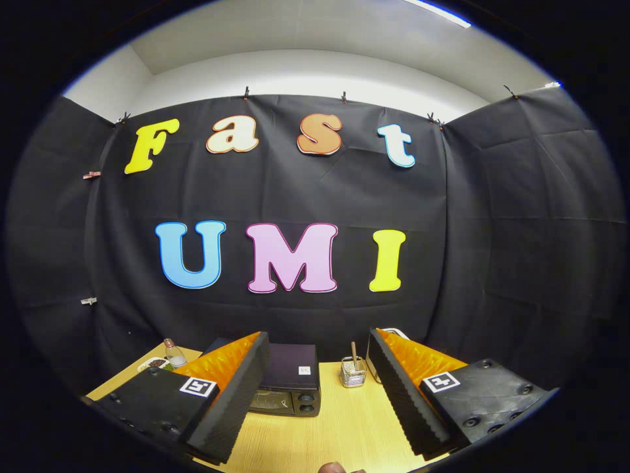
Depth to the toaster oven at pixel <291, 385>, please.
Roughly 0.374 m
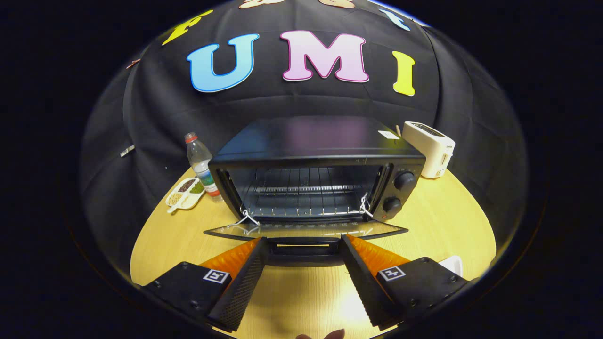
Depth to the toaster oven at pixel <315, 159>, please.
Roughly 0.193 m
